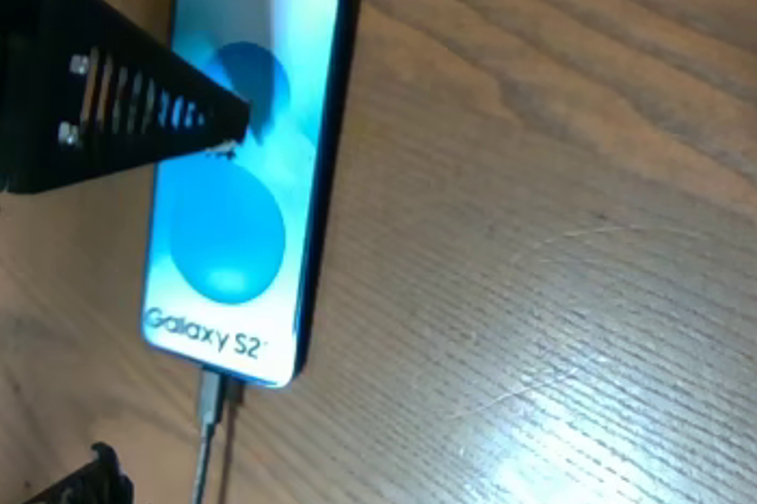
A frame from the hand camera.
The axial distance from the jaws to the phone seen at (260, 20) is 8 inches.
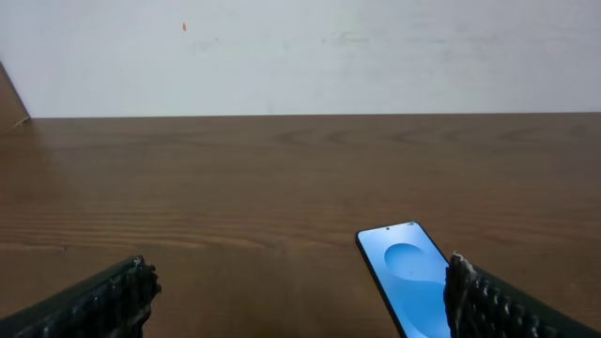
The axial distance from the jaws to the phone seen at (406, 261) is 6 inches.
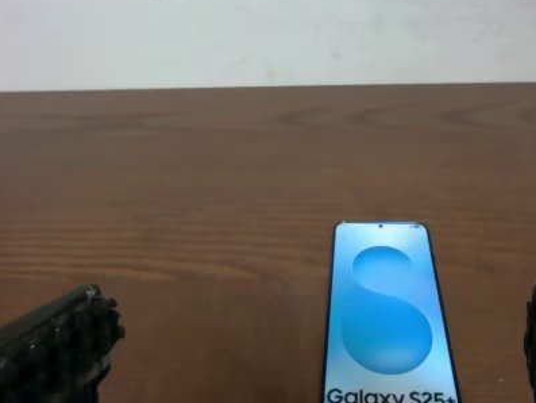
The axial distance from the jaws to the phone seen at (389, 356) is 4 inches.
